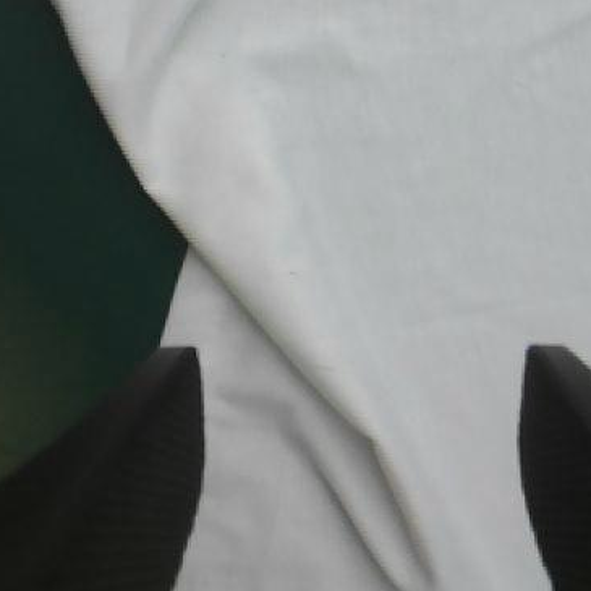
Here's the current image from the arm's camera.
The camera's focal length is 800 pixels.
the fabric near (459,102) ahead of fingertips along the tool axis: 200mm
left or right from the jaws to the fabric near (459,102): right
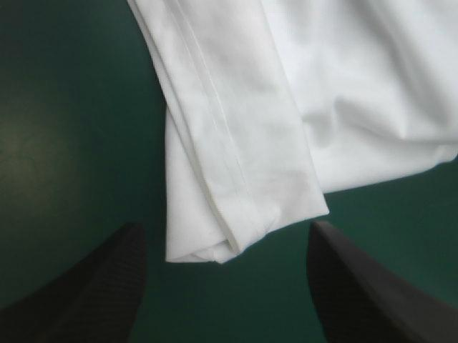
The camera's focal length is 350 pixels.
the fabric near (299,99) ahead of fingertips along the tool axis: 102mm
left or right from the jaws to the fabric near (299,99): right
